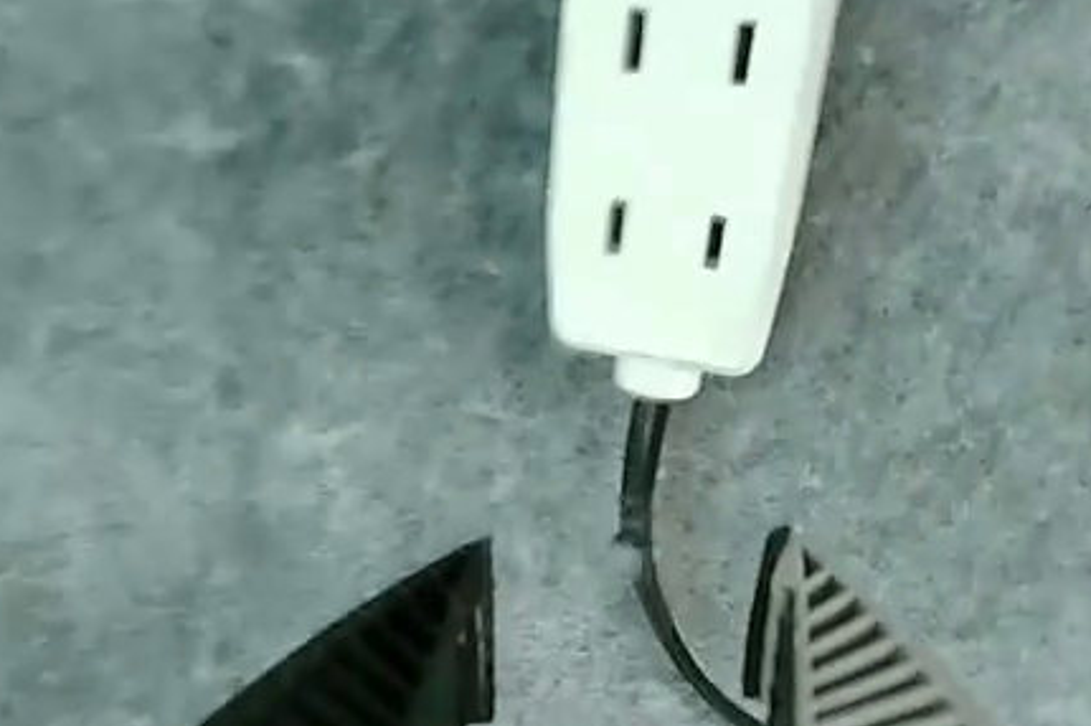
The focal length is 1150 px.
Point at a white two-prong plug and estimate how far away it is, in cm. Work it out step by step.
Pixel: (693, 46)
Endpoints: (551, 154), (803, 184)
Apparent size = sqrt((803 - 551)^2 + (184 - 154)^2) = 254 px
Real size ≈ 3.0 cm
Distance = focal length * real size / apparent size = 1150 * 3.0 / 254 = 13.6 cm
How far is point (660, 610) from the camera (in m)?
0.18
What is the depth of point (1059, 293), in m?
0.16
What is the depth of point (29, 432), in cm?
16.9
